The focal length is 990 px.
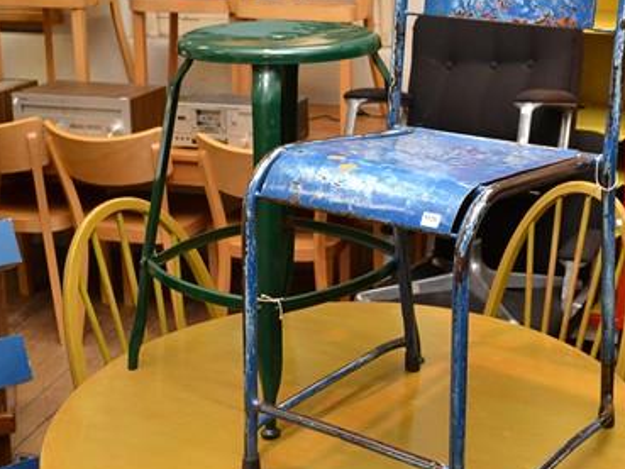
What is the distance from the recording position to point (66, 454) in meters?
1.35

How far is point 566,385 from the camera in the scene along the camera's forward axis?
1493mm

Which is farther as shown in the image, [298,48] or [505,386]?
[505,386]

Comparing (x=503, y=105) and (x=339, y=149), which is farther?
(x=503, y=105)

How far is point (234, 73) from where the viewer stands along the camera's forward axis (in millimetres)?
3784

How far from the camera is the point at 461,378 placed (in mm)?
1054

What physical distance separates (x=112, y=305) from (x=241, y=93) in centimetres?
182

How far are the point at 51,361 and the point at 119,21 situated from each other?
4.66ft

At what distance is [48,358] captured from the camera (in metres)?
3.25

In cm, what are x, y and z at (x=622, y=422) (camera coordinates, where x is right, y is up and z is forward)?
(44, -27, 139)

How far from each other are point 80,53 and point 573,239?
2000mm

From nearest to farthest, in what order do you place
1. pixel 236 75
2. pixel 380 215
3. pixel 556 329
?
1. pixel 380 215
2. pixel 556 329
3. pixel 236 75

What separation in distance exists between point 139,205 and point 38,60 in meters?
2.83

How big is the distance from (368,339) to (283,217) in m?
0.43

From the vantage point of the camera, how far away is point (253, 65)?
1.22 m

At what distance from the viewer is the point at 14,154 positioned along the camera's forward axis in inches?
118

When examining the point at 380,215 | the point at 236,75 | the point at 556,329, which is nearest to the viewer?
the point at 380,215

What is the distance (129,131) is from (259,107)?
212 cm

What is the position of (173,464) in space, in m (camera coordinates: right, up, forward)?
(-0.18, -0.30, 1.30)

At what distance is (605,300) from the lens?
1.34 metres

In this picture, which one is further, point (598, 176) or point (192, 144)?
point (192, 144)

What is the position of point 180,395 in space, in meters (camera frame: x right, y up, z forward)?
(-0.19, -0.24, 1.50)

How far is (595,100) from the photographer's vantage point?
11.6ft
